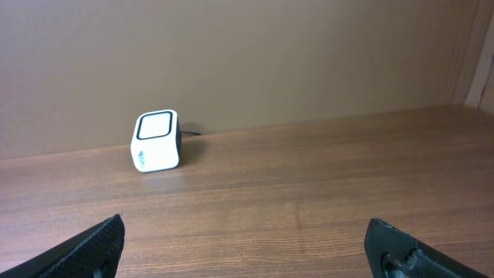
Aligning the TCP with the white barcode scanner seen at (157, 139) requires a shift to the left.
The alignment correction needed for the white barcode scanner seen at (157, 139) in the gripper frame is 6.9 inches left and 5.3 inches down.
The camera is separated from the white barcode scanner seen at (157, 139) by 19.3 inches.
